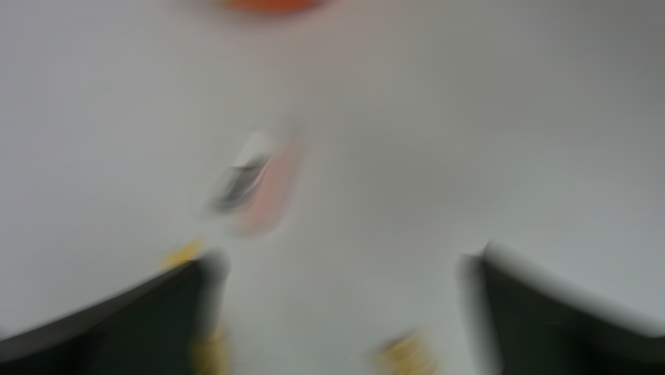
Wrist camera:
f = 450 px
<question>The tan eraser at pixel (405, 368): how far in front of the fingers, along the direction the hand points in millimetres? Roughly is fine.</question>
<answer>17</answer>
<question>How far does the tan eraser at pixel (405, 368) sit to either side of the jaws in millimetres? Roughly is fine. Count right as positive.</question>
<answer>34</answer>
